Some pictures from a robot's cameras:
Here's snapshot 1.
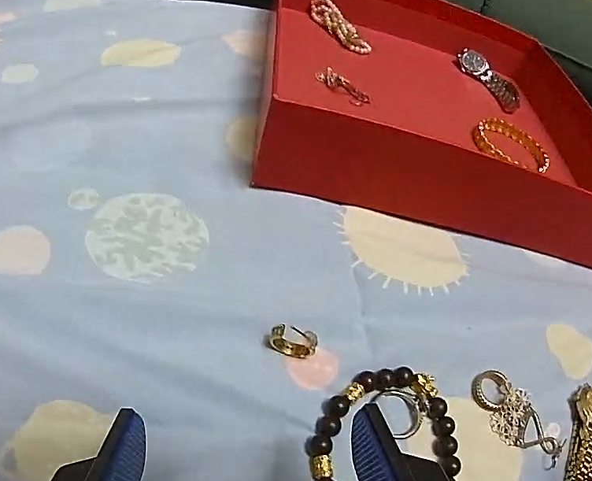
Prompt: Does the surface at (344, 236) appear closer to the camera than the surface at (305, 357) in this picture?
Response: no

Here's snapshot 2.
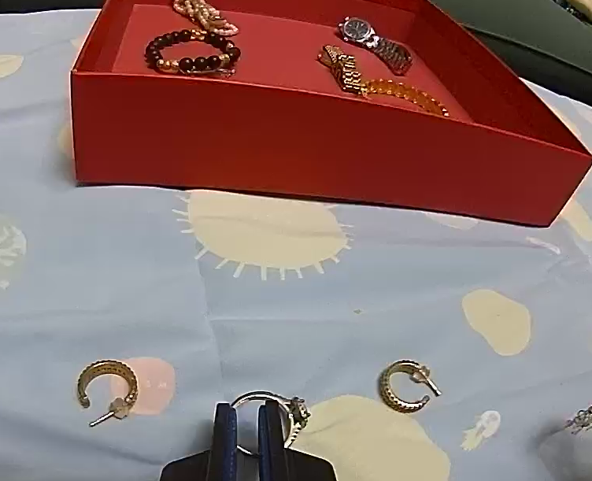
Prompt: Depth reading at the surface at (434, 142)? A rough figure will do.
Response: 0.20 meters or so.

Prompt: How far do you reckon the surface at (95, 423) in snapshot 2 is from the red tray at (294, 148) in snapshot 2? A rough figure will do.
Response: Just about 0.12 meters.

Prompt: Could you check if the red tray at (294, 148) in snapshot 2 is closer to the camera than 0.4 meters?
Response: yes

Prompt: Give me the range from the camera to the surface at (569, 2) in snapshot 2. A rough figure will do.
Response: Its depth is about 1.13 meters.

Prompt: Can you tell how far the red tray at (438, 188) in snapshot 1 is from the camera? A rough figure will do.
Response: About 0.22 meters.

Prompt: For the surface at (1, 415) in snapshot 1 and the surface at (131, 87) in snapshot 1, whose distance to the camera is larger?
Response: Looks like the surface at (131, 87) in snapshot 1.

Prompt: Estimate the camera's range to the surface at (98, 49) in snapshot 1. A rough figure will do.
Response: 0.29 meters or so.

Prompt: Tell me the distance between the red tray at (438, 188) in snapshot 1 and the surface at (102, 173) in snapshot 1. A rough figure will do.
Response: 0.16 meters

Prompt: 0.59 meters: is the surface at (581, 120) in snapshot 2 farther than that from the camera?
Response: no

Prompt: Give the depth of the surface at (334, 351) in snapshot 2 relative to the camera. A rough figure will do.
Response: It's roughly 0.16 meters from the lens.

